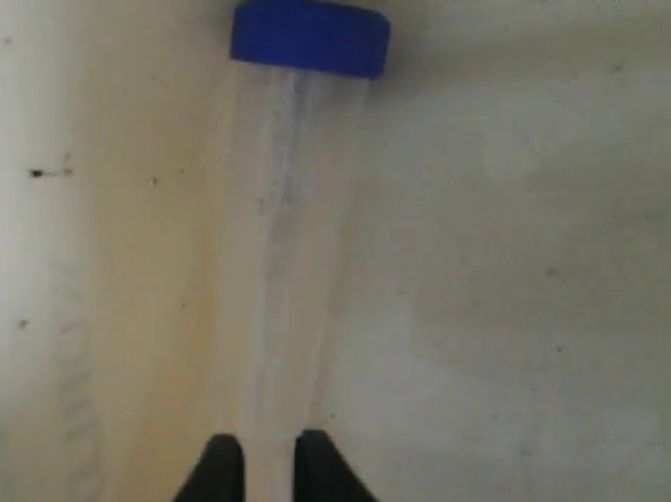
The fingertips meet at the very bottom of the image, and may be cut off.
Operator: On which side, left or right, of the fingers is the blue cap seen at x=314, y=35? Use a full sentence.
Robot: To bring the tool in line with the blue cap seen at x=314, y=35, nudge it right.
Operator: Tell me the up/down offset of the blue cap seen at x=314, y=35 relative to the end effector's line of sight in the wrist image. Use a full sentence.
Robot: In the tool frame, the blue cap seen at x=314, y=35's up/down displacement from the approach line is 74 mm up.
Operator: How far forward, along the gripper's axis, is the blue cap seen at x=314, y=35 from the tips of the jaws? Use a full sentence.
Robot: Projected onto the approach axis, the distance from the fingertips to the blue cap seen at x=314, y=35 comes to 47 mm.
